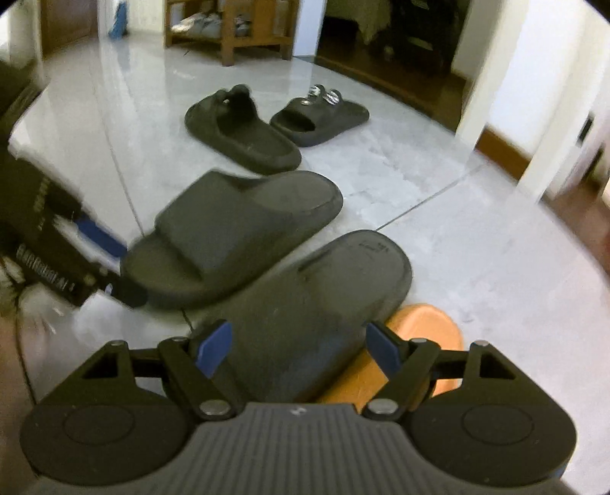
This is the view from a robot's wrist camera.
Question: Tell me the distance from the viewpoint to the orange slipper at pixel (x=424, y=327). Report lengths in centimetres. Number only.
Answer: 23.6

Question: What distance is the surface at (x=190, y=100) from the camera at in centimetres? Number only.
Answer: 55.3

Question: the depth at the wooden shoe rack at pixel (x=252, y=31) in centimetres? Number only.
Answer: 73.4

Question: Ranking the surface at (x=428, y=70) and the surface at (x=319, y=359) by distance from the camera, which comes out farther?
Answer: surface at (x=428, y=70)

